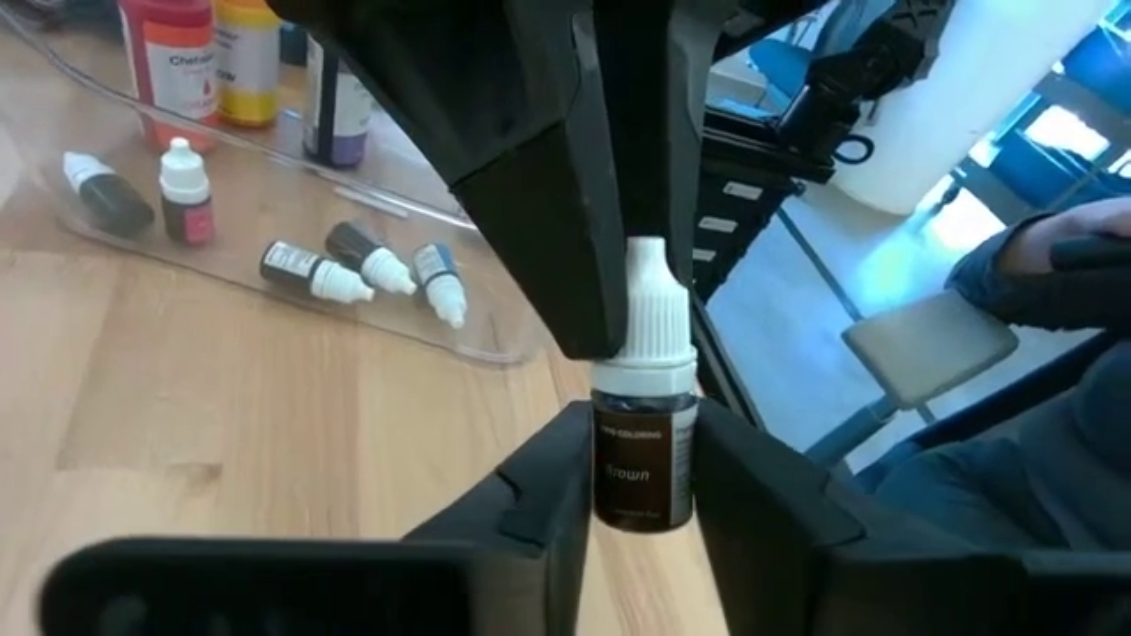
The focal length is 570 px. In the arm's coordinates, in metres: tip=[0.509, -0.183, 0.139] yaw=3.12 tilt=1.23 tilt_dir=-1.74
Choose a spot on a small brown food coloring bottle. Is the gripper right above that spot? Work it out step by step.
Small brown food coloring bottle: at (640, 463)
Going straight down, the gripper lands at: (624, 424)
Offset right in the picture ≈ -0.002 m
Offset up in the picture ≈ -0.015 m
Picture right, in the arm's axes = (cos(yaw), sin(yaw)) = (cos(3.12), sin(3.12)) = (-1.000, 0.022)
Picture up, in the arm's axes = (-sin(yaw), cos(yaw)) = (-0.022, -1.000)
Move = offset right × picture right + offset up × picture up = -0.002 × (-1.000, 0.022) + (-0.015) × (-0.022, -1.000) = (0.002, 0.015) m
Goal = tip + move = (0.509, -0.183) + (0.002, 0.015) = (0.511, -0.168) m
Length of the move = √(0.002² + 0.015²) = 0.015 m
Lined up (within 0.02 m)? 0.015 < 0.02, so yes
